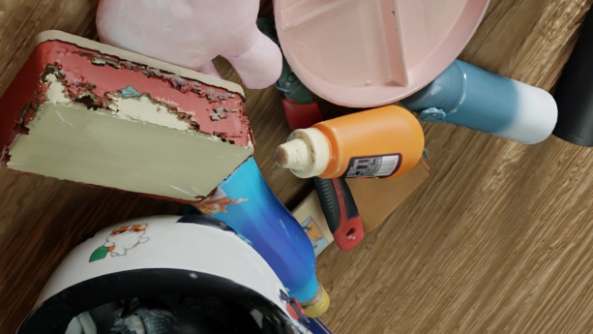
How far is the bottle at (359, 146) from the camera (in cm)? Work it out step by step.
Opposite edges: (277, 163), (424, 134)
Actual span parallel to the image plane ~ 12.9 cm
Span in pixels = sqrt((424 - 277)**2 + (163 - 134)**2) = 150 px
Focal length ~ 890 px
Depth = focal length * actual span / span in pixels = 890 * 12.9 / 150 = 76.5 cm
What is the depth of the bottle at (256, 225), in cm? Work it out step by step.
Opposite edges: (220, 183), (327, 307)
Actual span parallel to the image plane ~ 14.4 cm
Span in pixels = sqrt((327 - 220)**2 + (307 - 183)**2) = 164 px
Depth = focal length * actual span / span in pixels = 890 * 14.4 / 164 = 78.1 cm
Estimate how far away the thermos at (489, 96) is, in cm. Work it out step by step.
Opposite edges: (403, 99), (552, 134)
Actual span parallel to the image plane ~ 15.5 cm
Span in pixels = sqrt((552 - 403)**2 + (134 - 99)**2) = 153 px
Depth = focal length * actual span / span in pixels = 890 * 15.5 / 153 = 90.2 cm
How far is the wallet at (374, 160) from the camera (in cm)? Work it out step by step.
Opposite edges: (313, 125), (394, 209)
Actual span parallel to the image plane ~ 11.6 cm
Span in pixels = sqrt((394 - 313)**2 + (209 - 125)**2) = 117 px
Depth = focal length * actual span / span in pixels = 890 * 11.6 / 117 = 88.2 cm
